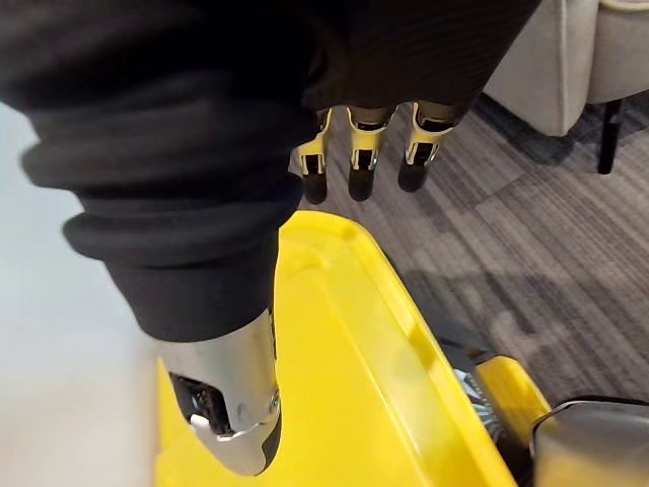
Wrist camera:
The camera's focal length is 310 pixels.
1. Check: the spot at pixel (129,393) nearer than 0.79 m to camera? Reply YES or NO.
YES.
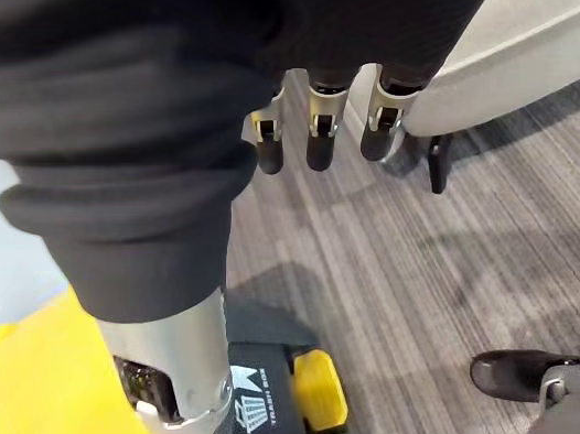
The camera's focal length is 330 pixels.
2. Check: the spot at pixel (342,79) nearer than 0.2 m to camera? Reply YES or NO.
YES.
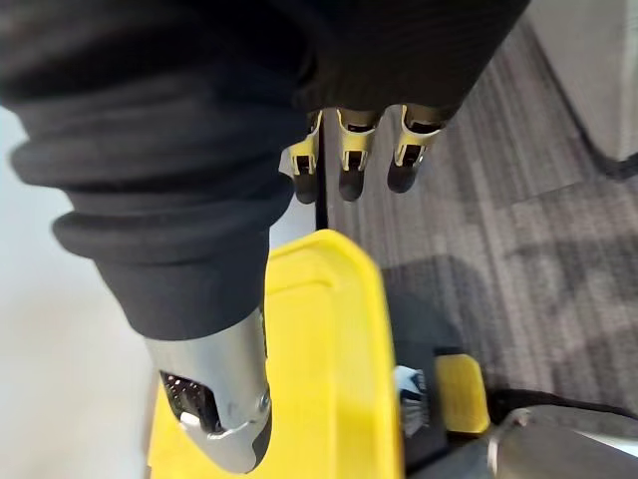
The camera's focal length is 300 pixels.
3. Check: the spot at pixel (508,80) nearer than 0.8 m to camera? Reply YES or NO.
YES.
